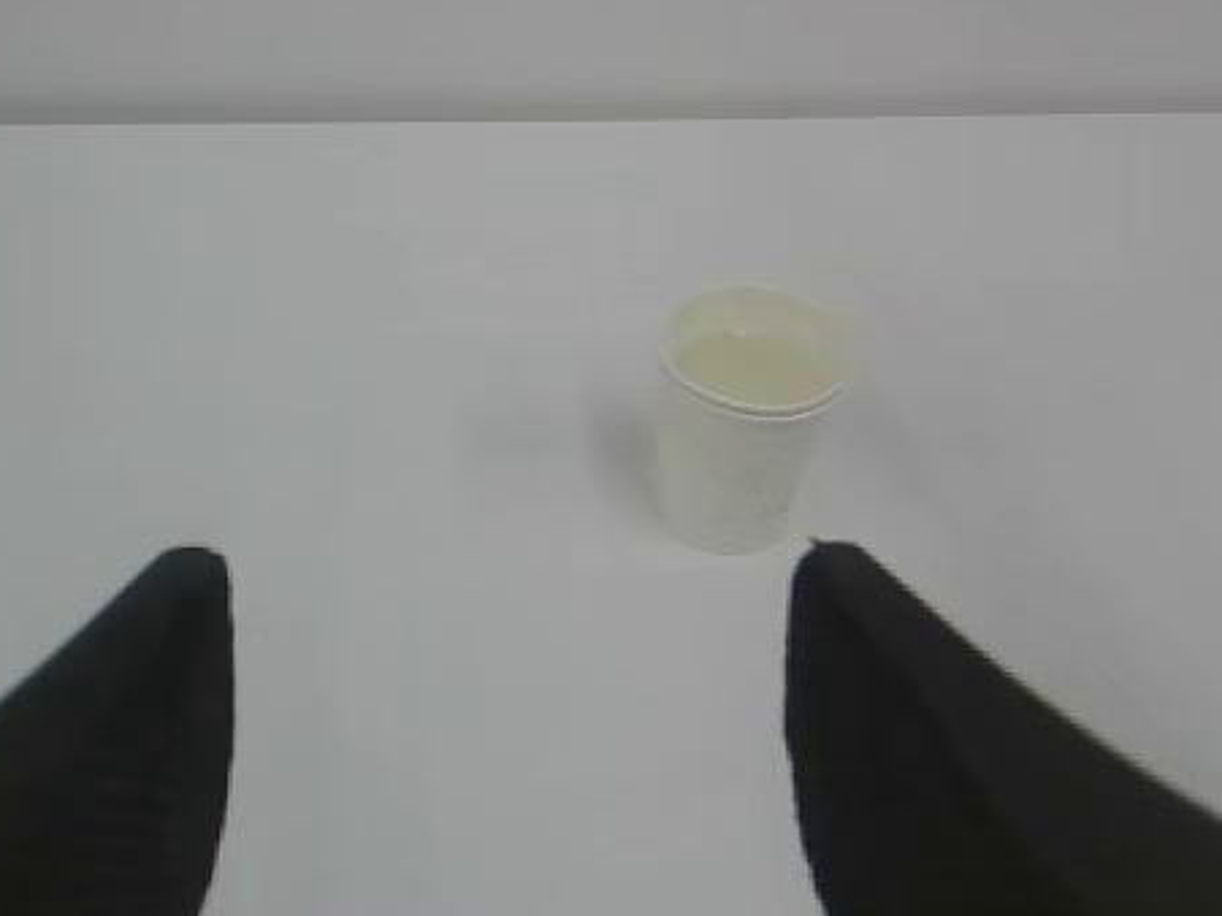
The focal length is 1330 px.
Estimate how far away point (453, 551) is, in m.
0.506
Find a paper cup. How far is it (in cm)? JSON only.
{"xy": [743, 415], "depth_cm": 46.2}
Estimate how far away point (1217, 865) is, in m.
0.069
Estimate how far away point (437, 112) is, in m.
0.769
